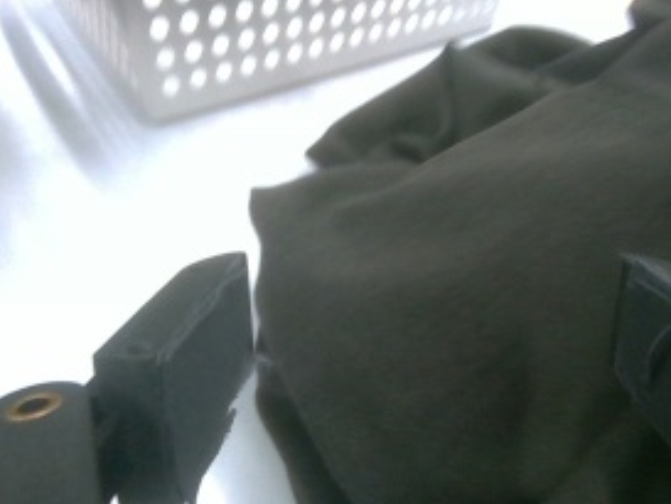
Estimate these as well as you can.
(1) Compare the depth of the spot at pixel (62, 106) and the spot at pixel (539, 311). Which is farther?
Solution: The spot at pixel (62, 106)
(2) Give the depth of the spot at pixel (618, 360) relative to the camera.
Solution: 111 millimetres
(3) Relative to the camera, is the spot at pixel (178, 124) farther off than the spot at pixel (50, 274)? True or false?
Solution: True
